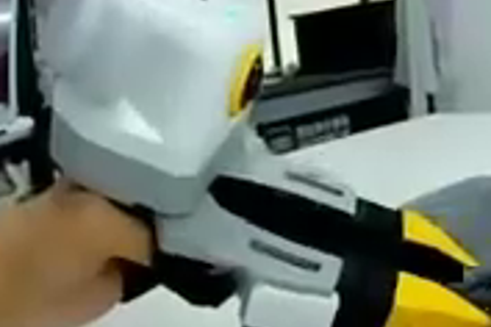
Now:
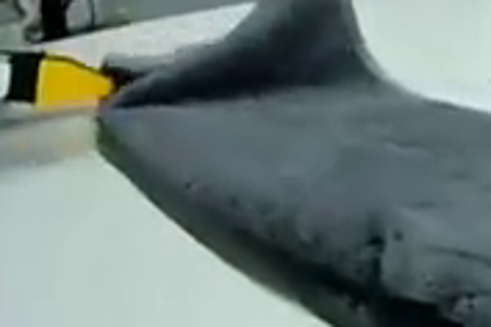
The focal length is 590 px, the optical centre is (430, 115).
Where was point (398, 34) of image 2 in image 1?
[371, 186]
